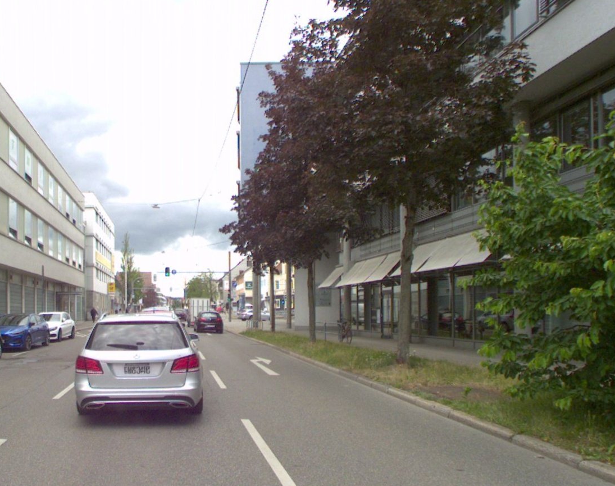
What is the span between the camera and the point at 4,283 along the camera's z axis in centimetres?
2867

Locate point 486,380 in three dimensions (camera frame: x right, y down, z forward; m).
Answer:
(3.16, 2.62, 11.48)

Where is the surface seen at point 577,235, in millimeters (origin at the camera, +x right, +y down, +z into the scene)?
(2796, -27, 7188)

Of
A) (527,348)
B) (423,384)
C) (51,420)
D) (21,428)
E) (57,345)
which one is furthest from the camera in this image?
(57,345)

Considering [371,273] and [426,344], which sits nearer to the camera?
[426,344]

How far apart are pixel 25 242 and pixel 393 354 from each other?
81.7 ft

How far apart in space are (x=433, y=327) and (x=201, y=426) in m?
18.8

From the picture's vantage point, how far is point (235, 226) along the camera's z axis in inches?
1264

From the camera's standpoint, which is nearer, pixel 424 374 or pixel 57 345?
pixel 424 374

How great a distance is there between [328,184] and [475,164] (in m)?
4.58

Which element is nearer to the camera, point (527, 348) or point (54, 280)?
point (527, 348)

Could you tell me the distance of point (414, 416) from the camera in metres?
8.54

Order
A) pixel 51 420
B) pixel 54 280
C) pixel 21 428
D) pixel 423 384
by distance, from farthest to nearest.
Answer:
pixel 54 280 → pixel 423 384 → pixel 51 420 → pixel 21 428

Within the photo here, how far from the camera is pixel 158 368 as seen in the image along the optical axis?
6677 millimetres

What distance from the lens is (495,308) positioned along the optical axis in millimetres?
7587

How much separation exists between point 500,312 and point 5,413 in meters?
6.78

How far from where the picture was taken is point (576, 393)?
698 cm

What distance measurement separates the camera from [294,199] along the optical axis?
71.4 feet

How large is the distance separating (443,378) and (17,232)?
26.7 meters

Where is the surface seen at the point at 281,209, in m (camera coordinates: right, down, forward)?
(-1.35, -1.34, 23.48)

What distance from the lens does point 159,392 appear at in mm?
6619

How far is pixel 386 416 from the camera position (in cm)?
824

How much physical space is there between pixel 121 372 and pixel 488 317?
4.72 meters
